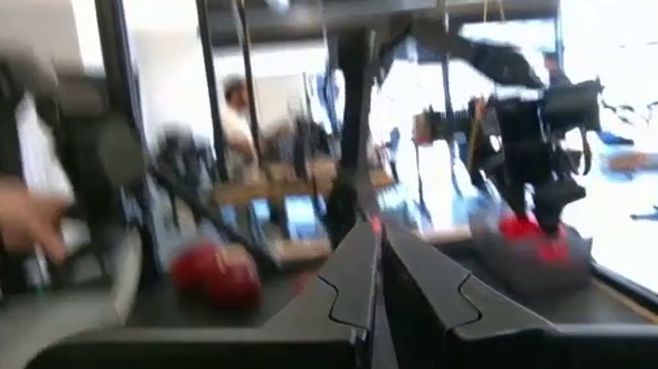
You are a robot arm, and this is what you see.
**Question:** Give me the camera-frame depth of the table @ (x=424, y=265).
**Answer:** Maybe 7.9 cm.

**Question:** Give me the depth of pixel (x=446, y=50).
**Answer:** Maybe 63.1 cm.

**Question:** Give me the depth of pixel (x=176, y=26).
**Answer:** Maybe 321.6 cm.

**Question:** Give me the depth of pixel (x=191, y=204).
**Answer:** Maybe 82.7 cm.

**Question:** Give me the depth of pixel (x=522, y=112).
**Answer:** Maybe 56.7 cm.

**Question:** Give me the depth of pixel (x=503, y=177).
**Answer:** Maybe 65.6 cm.

